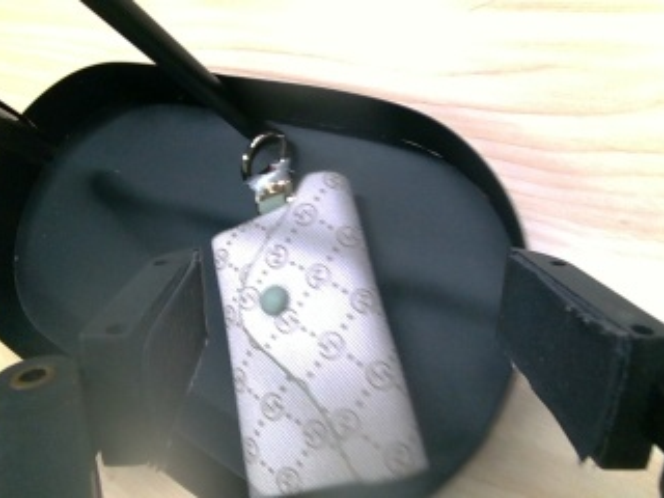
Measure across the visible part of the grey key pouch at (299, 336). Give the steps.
Actual size ~ 5.9 cm
Endpoints: (230, 351), (387, 319)
Size in pixels = sqrt((387 - 230)**2 + (351 - 319)**2) = 160 px
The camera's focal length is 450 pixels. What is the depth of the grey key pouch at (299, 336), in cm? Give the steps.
Distance = focal length * actual size / size in pixels = 450 * 5.9 / 160 = 16.6 cm
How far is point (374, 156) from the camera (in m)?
0.189
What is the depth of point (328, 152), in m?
0.199
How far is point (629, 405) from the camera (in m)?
0.068
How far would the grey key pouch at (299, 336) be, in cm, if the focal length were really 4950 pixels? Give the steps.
Distance = focal length * actual size / size in pixels = 4950 * 5.9 / 160 = 182.5 cm
